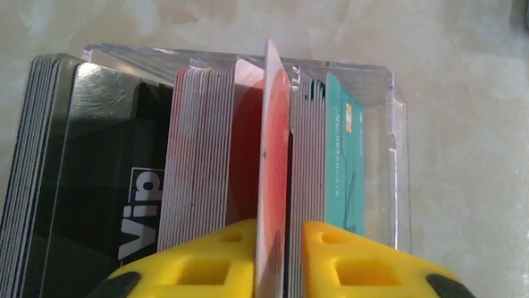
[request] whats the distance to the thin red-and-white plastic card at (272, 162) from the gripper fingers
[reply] Around 2.5 cm, I'd say.
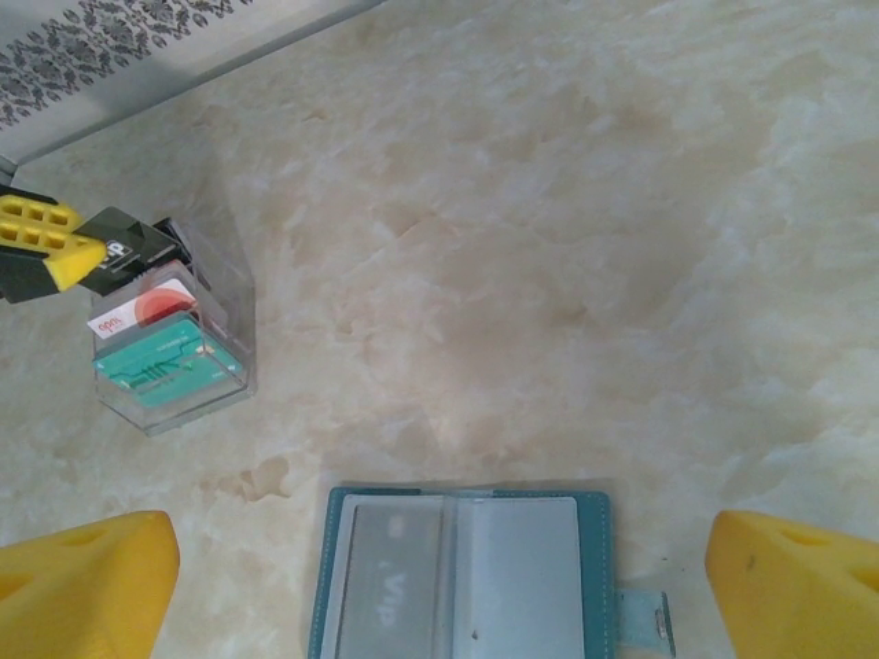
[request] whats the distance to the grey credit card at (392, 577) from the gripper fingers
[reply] Around 20.1 cm, I'd say.
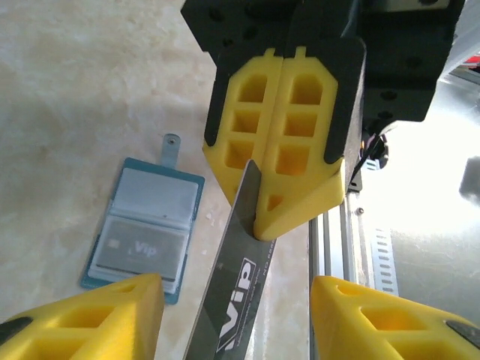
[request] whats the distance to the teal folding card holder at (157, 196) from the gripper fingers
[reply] Around 28.6 cm, I'd say.
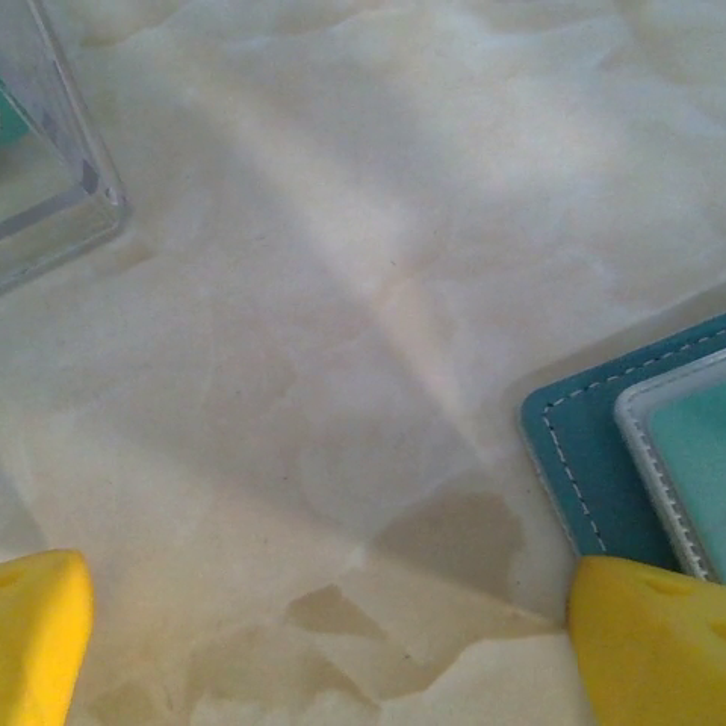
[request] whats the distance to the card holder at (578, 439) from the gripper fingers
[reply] Around 4.5 cm, I'd say.
